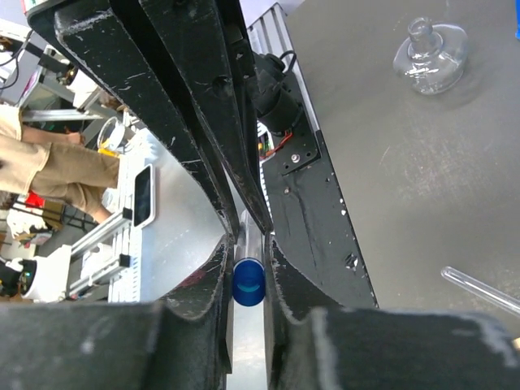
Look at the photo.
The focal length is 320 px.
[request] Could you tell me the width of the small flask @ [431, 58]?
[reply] Around 7 cm across.
